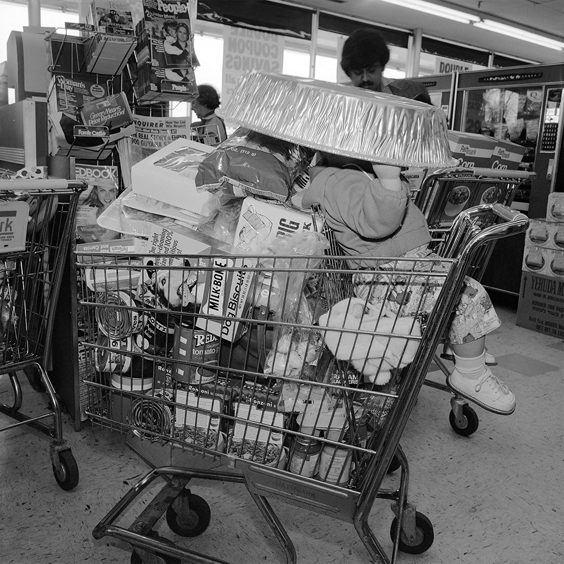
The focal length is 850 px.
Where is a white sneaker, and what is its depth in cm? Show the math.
Location: (484, 391)
Edge pixels: (448, 376), (514, 404)
Apparent size = √((514 − 448)² + (404 − 376)²) = 72 px
True size ≈ 15.1 cm
Depth = focal length × true size ÷ apparent size = 850 × 15.1 ÷ 72 = 178.3 cm
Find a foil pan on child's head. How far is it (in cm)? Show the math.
Location: (342, 119)
Edge pixels: (231, 96), (447, 143)
Apparent size = √((447 − 231)² + (143 − 96)²) = 221 px
True size ≈ 38.8 cm
Depth = focal length × true size ÷ apparent size = 850 × 38.8 ÷ 221 = 149.2 cm
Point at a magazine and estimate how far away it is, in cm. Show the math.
Location: (95, 201)
Edge pixels: (91, 242), (99, 165)
Apparent size = √((99 − 91)² + (242 − 165)²) = 77 px
True size ≈ 21.3 cm
Depth = focal length × true size ÷ apparent size = 850 × 21.3 ÷ 77 = 235.1 cm
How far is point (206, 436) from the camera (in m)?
1.63
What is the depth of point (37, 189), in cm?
180.4
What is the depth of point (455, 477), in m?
2.19
